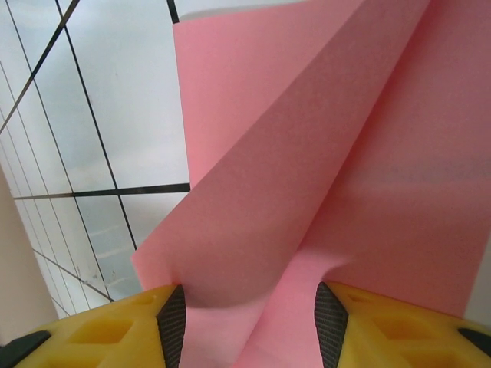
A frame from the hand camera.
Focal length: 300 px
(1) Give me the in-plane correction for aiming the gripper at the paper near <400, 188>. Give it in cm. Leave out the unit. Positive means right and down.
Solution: 3, -4
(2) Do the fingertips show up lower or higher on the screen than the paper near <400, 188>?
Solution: lower
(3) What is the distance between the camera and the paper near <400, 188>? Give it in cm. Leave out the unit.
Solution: 7
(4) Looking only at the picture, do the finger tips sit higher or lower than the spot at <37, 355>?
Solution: higher
